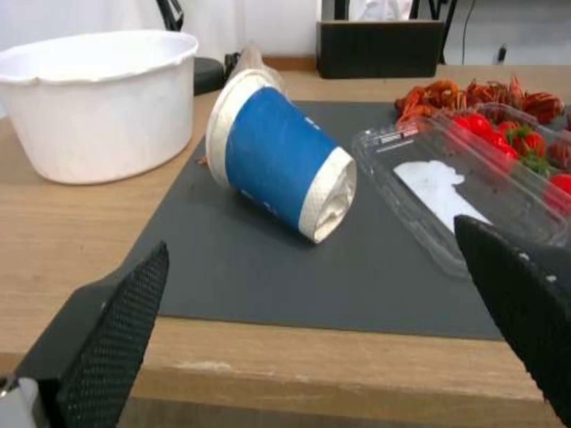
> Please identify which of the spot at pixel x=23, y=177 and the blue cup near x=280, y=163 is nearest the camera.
The blue cup near x=280, y=163
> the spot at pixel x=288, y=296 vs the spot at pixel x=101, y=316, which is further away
The spot at pixel x=288, y=296
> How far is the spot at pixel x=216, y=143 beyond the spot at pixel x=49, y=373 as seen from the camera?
9.0 inches
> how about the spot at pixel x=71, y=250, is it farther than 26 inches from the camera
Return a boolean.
False
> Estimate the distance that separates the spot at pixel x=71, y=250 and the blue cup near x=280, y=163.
7.2 inches
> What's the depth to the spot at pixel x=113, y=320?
3.3 inches
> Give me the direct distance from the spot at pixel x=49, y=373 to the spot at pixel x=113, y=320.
0.7 inches
